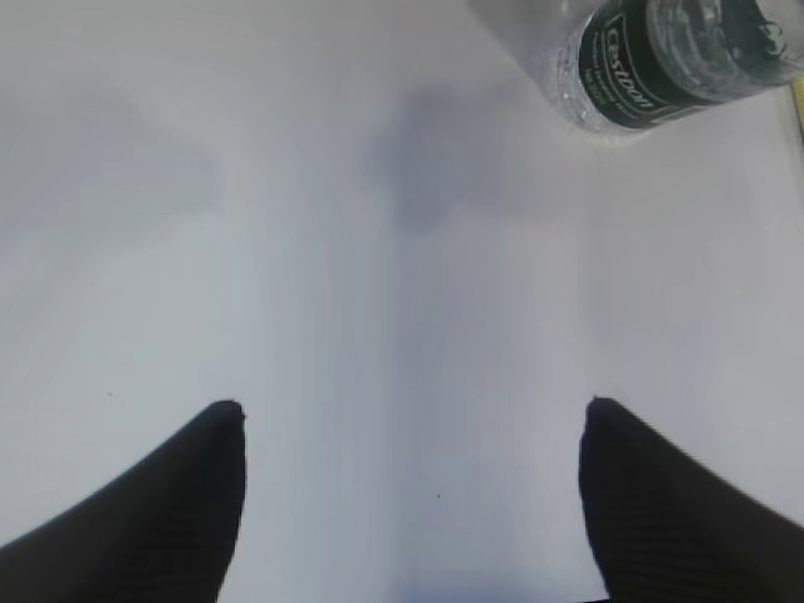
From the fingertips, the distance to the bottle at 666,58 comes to 7 inches.
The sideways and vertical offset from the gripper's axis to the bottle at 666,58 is 4 inches right and 3 inches up.
